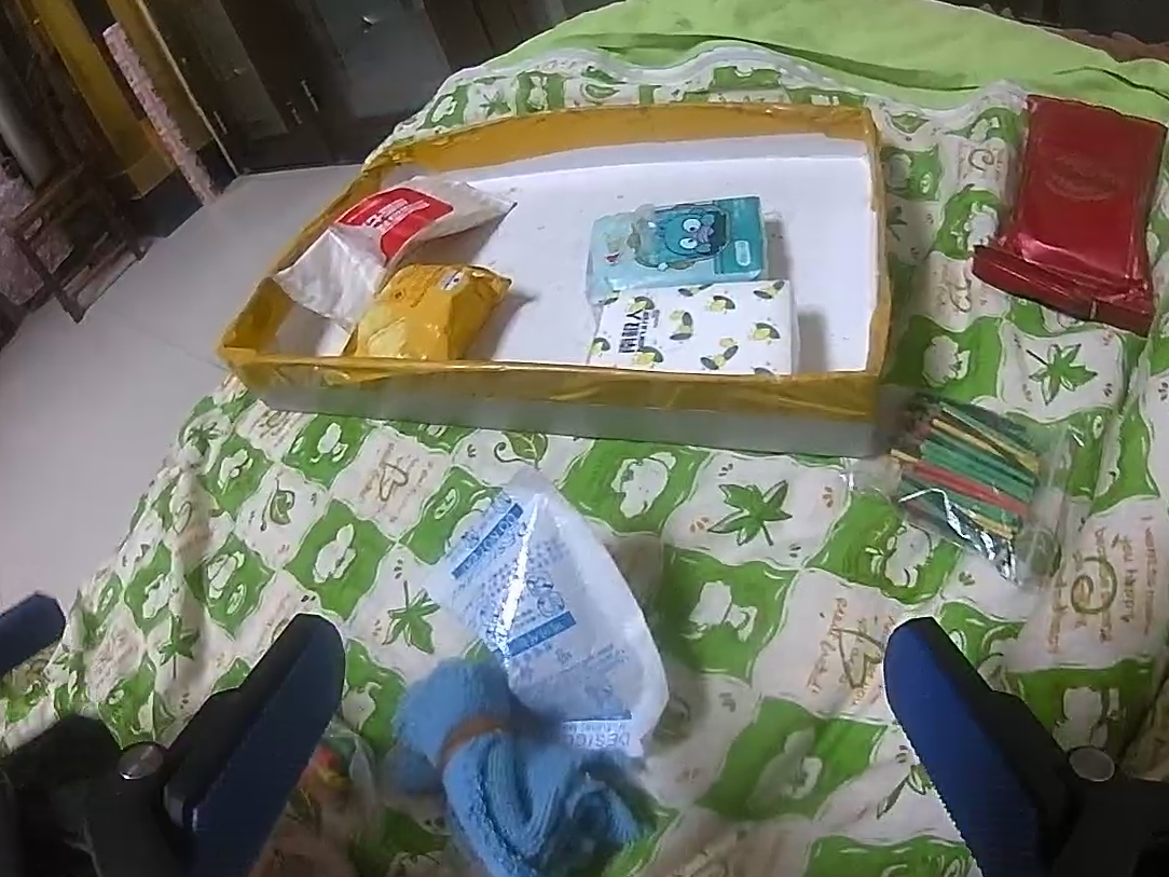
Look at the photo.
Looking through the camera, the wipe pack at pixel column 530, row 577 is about 18.0 cm away.
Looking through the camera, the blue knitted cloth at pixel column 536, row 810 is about 14.3 cm away.
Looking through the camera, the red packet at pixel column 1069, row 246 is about 21.6 cm away.
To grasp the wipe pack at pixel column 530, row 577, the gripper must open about 4.2 cm.
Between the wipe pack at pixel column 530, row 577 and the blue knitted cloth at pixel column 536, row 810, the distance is 6.4 cm.
